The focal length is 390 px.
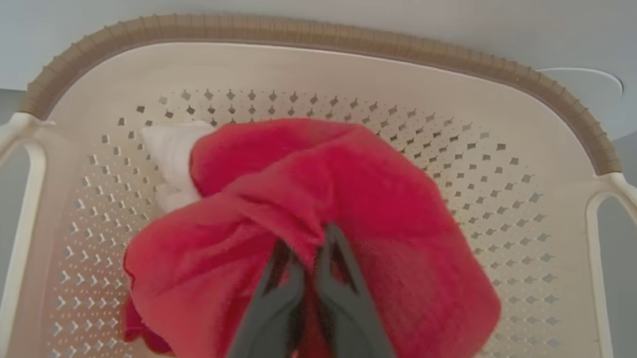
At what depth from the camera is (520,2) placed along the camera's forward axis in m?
0.214

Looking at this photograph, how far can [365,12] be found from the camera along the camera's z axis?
0.733 feet

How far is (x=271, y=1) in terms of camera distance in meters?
0.214

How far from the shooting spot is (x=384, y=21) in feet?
0.754

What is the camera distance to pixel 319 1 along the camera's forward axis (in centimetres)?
21.5

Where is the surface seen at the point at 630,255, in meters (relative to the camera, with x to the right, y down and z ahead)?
(0.333, 0.081, 0.406)

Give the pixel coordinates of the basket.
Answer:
(310, 30)

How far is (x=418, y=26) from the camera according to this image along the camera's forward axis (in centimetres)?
23.5

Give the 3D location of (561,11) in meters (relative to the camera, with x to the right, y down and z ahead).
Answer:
(0.135, -0.093, 0.219)

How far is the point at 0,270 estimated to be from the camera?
0.242 meters

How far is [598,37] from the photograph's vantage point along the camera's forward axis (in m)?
0.239
